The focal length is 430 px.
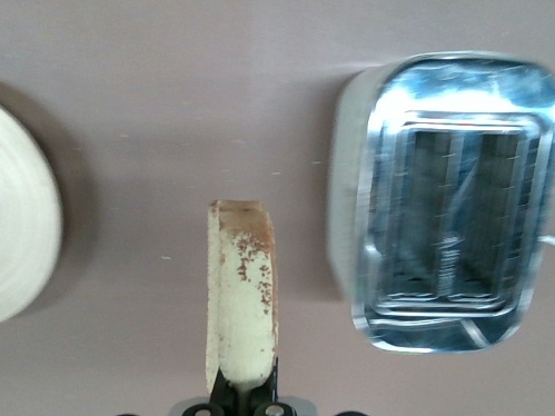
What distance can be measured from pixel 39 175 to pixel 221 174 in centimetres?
19.8

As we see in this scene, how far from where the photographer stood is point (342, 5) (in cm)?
47.0

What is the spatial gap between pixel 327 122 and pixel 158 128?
0.639 feet

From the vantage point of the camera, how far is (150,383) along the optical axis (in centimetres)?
57.5

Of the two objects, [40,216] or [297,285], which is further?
[297,285]

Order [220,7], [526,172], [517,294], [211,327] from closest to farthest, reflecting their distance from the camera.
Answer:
[211,327] < [526,172] < [517,294] < [220,7]

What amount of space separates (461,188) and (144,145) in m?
0.346

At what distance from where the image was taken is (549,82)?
0.318m

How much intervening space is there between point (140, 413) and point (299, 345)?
0.243 meters

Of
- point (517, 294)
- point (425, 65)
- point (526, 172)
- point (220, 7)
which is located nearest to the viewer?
point (425, 65)

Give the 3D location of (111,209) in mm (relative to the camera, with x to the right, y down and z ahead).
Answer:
(-200, 2, 519)

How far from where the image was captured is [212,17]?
0.471 meters

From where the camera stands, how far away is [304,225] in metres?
0.527

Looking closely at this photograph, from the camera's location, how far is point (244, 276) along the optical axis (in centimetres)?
14.1

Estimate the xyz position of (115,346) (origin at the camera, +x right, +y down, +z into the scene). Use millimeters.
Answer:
(-215, 183, 561)

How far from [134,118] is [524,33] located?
44.9 centimetres

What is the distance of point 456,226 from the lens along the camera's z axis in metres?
0.346

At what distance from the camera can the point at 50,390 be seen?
57.6cm

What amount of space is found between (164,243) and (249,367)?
1.368 feet

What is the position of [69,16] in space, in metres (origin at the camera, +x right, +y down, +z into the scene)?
(-0.225, -0.207, 0.467)

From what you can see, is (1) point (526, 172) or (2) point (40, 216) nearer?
(1) point (526, 172)

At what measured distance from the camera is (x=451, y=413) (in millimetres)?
597

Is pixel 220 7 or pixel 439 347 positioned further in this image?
pixel 220 7
